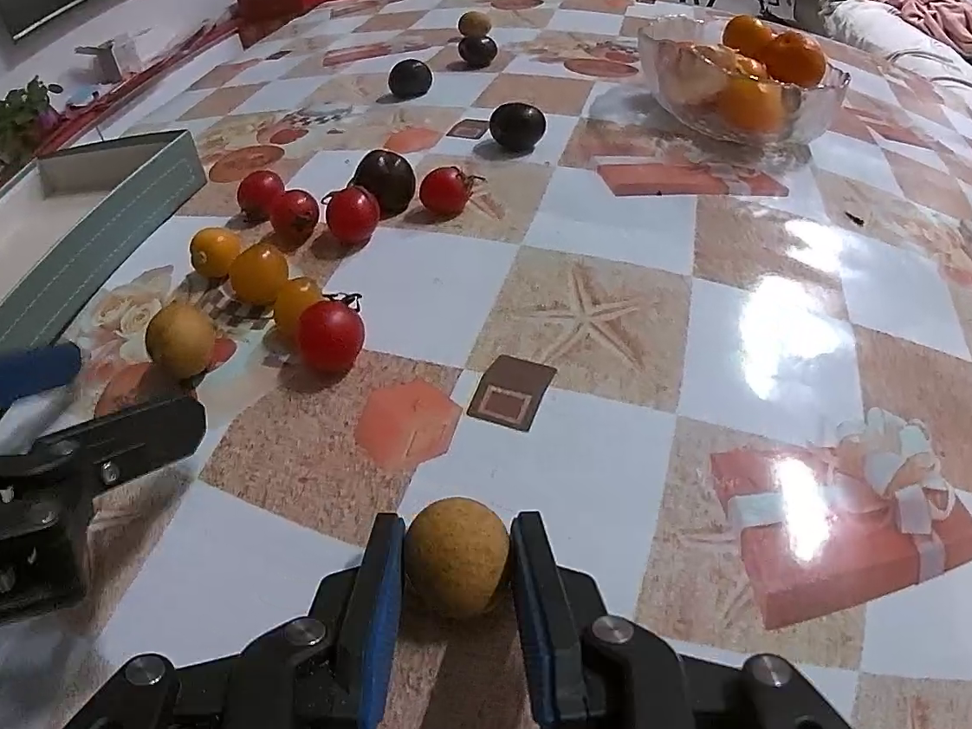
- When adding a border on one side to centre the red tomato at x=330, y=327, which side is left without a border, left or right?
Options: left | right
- right
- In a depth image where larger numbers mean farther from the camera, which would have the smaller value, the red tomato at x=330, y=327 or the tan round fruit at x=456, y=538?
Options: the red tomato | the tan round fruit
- the tan round fruit
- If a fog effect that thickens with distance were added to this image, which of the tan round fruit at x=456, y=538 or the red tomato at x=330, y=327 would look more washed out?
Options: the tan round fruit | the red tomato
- the red tomato
